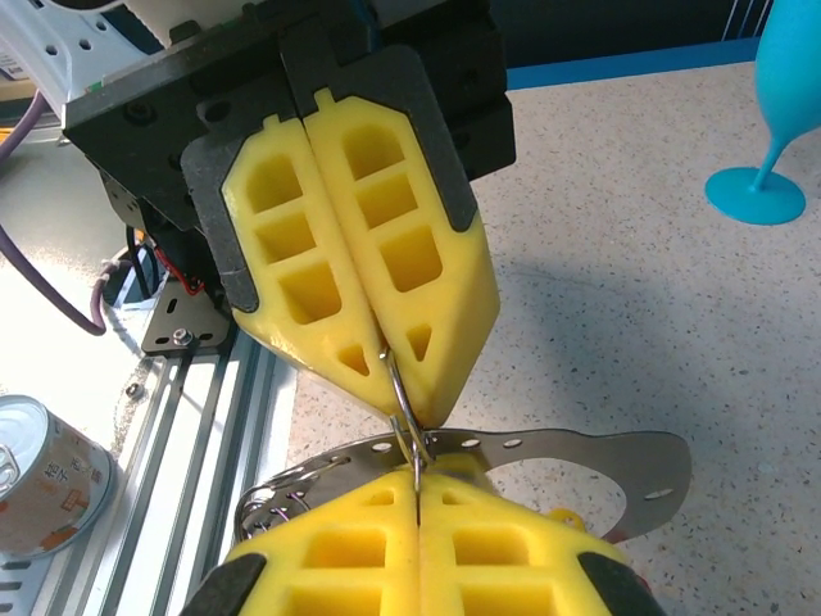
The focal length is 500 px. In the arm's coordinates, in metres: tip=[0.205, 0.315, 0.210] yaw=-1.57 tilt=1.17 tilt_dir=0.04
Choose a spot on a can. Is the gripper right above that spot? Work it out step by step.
Can: at (55, 474)
Spot straight below the gripper: below the image
Offset right in the image: about -0.213 m
Offset up in the image: about 0.077 m
Image right, in the arm's axes = (cos(yaw), sin(yaw)) = (cos(-1.57), sin(-1.57)) = (0.001, -1.000)
Image up, in the arm's axes = (-sin(yaw), cos(yaw)) = (1.000, 0.001)
Move = offset right * image right + offset up * image up = -0.213 * (0.001, -1.000) + 0.077 * (1.000, 0.001) = (0.077, 0.213) m
Target = tip + move = (0.205, 0.315) + (0.077, 0.213) = (0.282, 0.528) m
Distance to move = sqrt(0.077^2 + 0.213^2) = 0.226 m
Lined up (within 0.02 m)? 0.226 >= 0.02, so no
